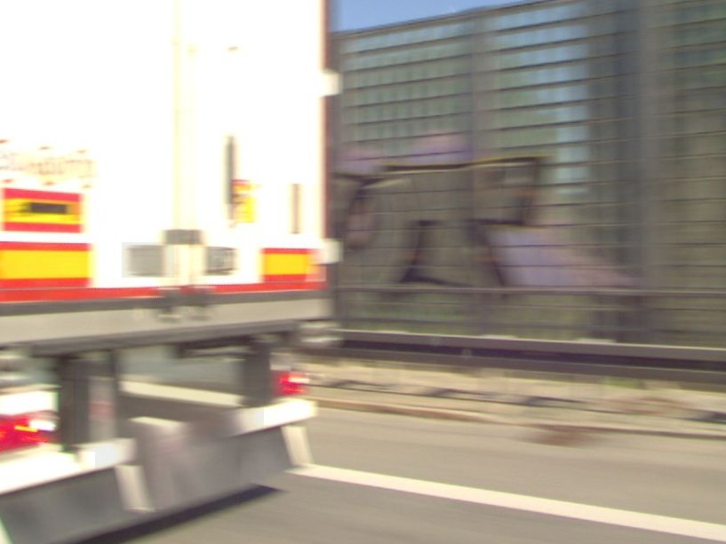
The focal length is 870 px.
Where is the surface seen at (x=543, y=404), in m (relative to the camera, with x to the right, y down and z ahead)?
(1.82, 1.28, 8.70)

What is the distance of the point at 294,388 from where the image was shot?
4564 millimetres

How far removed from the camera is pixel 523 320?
10.0 meters

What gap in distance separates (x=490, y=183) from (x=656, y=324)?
245 cm

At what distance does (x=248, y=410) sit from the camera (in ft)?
13.8

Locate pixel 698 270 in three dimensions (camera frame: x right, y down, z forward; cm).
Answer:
(345, -2, 882)

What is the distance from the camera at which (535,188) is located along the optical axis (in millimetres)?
9823

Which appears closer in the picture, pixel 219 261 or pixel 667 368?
pixel 219 261

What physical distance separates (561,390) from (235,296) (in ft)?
20.4

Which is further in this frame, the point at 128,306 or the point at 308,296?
the point at 308,296

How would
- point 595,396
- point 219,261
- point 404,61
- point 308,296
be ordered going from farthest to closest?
point 404,61 > point 595,396 > point 308,296 > point 219,261

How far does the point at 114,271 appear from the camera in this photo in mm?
3418

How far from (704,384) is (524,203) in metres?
3.16

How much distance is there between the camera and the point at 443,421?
27.3ft

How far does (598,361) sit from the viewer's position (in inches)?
317

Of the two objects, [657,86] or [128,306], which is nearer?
[128,306]

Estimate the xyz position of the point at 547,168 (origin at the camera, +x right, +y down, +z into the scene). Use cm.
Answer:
(208, -113, 972)

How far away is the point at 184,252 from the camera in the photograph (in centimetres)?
352

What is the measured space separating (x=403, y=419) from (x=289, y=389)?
13.3ft

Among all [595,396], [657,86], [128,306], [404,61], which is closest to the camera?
[128,306]

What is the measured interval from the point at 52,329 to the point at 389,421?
536cm

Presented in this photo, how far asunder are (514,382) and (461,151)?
2.70m

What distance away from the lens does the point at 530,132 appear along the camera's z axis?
32.0 feet
